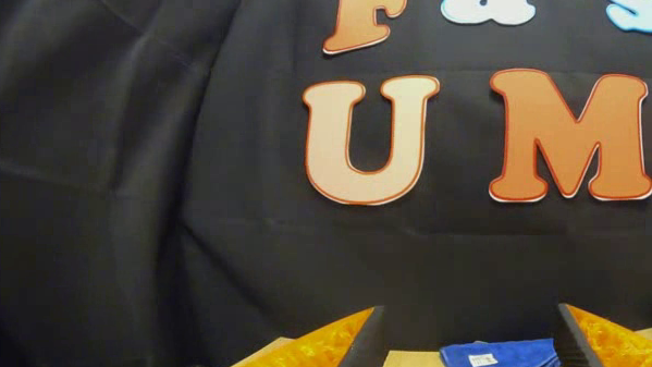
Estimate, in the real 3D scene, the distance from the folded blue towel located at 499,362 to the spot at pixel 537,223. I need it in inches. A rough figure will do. 13 inches
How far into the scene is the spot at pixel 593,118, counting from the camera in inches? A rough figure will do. 21 inches
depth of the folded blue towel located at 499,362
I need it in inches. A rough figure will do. 21 inches
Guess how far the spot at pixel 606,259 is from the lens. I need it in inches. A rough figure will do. 20 inches
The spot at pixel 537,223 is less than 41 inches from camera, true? Yes
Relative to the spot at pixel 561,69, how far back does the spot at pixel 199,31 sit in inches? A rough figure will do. 11 inches
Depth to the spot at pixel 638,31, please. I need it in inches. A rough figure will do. 20 inches
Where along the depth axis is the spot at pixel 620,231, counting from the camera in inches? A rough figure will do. 20 inches
